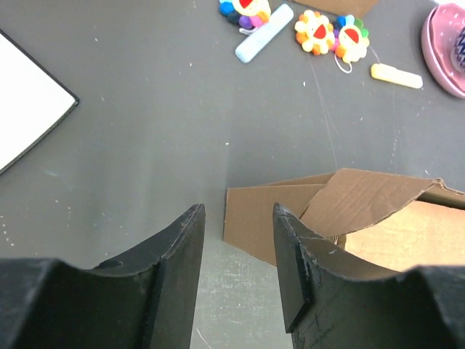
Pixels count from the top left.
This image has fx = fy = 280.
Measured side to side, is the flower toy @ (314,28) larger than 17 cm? nope
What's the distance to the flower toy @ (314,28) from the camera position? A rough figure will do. I'd estimate 41 cm.
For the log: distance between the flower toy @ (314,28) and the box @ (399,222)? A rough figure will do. Estimated: 34 cm.
